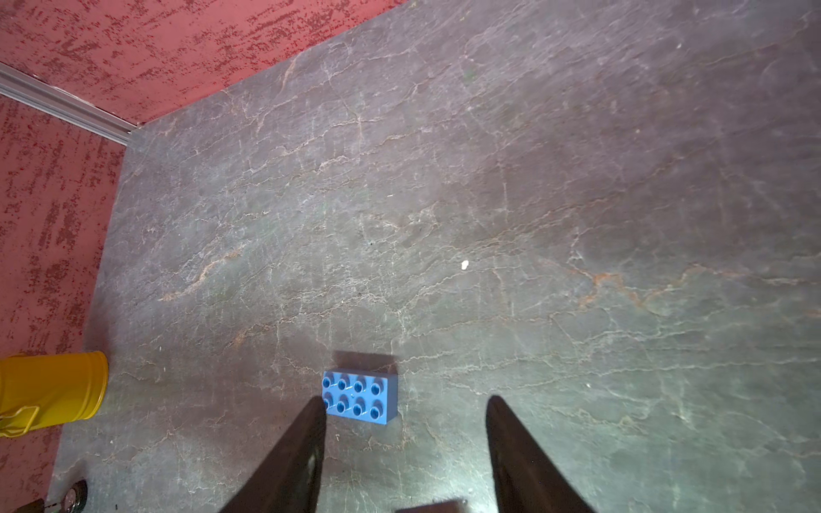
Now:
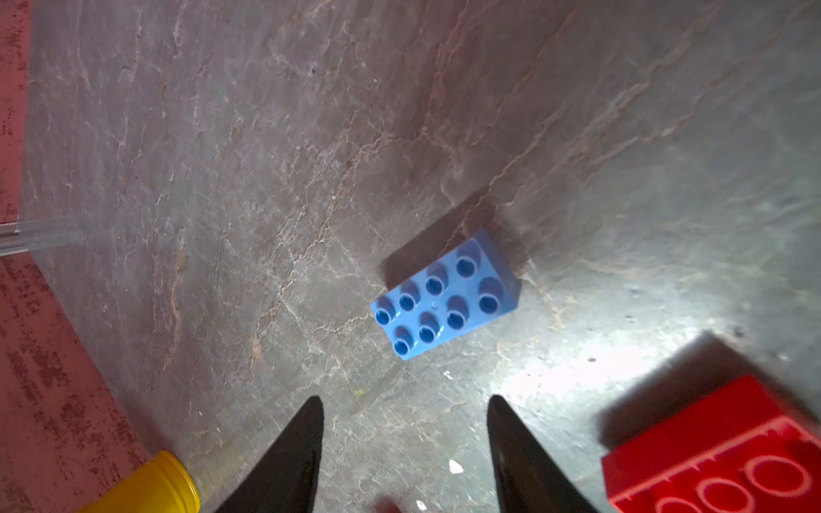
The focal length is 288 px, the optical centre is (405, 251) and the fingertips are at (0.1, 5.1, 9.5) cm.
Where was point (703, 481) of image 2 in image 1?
out of view
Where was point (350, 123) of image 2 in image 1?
[372, 279]
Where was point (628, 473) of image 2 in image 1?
out of view
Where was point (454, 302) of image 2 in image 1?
[360, 401]
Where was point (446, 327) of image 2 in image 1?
[351, 410]
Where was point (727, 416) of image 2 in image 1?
out of view
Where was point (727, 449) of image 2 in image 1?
out of view
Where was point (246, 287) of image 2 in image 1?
[262, 302]
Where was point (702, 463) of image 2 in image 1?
out of view
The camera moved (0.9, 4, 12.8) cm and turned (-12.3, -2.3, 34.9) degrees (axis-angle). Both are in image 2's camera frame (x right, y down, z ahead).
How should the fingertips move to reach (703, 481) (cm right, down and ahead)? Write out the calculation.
Match in image 1: out of view, so can't triangulate
Depth ≈ 9.9 cm
Right of the camera ≈ 10.3 cm
Down from the camera ≈ 7.4 cm
Offset = (right, down, depth) − fingertips = (10.3, 7.4, 9.9) − (0.1, 5.1, 9.5) = (10.2, 2.3, 0.4) cm
Is that point where the fingertips would close? no
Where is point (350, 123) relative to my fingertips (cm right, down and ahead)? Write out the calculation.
Match in image 1: (372, 279)
Lens distortion: small, but non-square pixels can throw off triangulation
Depth ≈ 14.5 cm
Right of the camera ≈ -2.8 cm
Down from the camera ≈ -6.0 cm
Offset = (right, down, depth) − fingertips = (-2.8, -6.0, 14.5) − (0.1, 5.1, 9.5) = (-2.9, -11.1, 5.0) cm
Is that point where the fingertips would close? no
